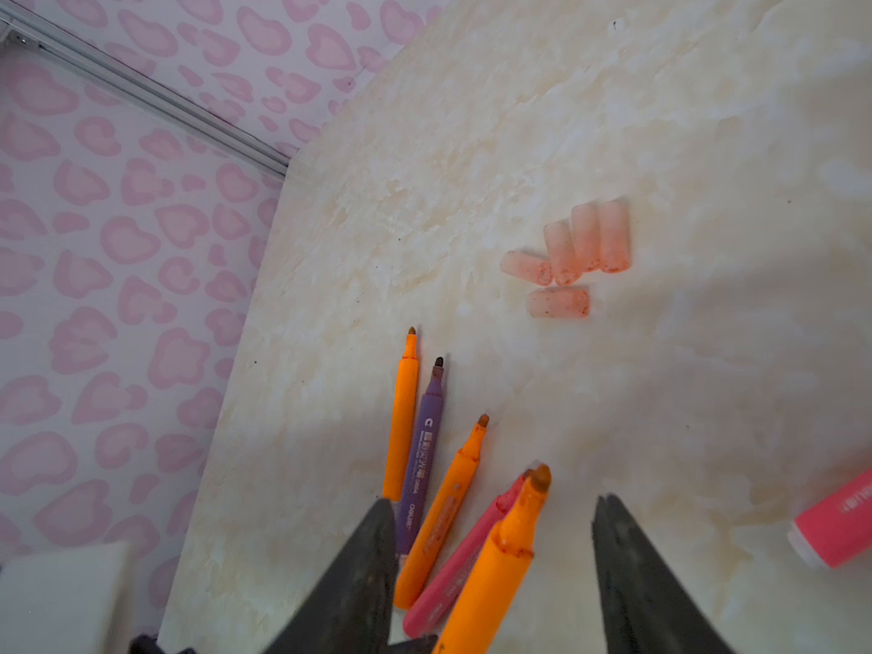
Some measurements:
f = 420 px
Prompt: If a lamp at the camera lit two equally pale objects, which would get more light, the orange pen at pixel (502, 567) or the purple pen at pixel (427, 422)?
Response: the orange pen

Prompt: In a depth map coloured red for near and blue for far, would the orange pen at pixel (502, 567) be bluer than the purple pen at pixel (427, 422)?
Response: no

